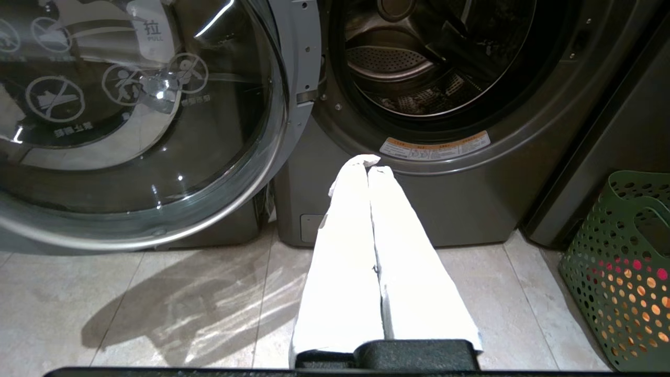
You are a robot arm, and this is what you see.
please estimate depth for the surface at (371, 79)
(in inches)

45.3

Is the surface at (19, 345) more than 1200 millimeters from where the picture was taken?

No

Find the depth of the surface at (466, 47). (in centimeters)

106.8

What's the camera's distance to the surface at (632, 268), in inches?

26.4

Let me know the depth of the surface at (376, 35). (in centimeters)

109.9

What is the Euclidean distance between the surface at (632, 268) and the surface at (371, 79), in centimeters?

85.5

